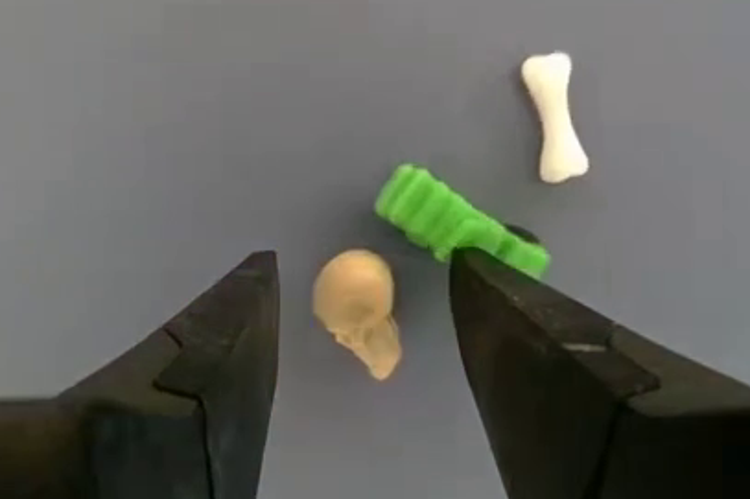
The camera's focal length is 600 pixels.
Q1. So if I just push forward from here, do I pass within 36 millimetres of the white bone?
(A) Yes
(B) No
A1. B

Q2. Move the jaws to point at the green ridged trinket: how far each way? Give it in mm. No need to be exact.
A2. Right by 15 millimetres, up by 11 millimetres

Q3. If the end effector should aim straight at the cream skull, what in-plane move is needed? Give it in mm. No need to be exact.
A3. Left by 1 millimetre, down by 5 millimetres

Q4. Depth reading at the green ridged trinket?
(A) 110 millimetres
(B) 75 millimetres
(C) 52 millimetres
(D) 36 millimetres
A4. A

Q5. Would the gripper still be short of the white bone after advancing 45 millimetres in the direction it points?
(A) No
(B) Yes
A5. A

